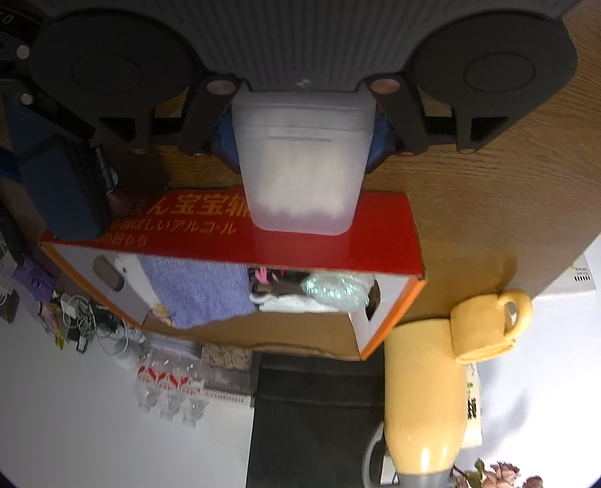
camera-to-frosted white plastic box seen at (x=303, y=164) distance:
123 mm
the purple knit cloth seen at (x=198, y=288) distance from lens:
252 mm
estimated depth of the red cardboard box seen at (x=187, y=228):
176 mm
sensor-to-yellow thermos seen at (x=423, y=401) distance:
326 mm
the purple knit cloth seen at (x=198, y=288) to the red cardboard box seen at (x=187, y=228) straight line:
96 mm
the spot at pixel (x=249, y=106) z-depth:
100 mm
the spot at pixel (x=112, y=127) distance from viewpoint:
73 mm
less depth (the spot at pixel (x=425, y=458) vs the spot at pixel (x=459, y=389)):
the spot at pixel (x=425, y=458)
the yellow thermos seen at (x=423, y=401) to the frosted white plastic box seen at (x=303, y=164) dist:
379 mm
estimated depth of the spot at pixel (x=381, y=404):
450 mm
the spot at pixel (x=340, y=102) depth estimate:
96 mm
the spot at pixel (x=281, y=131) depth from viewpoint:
108 mm
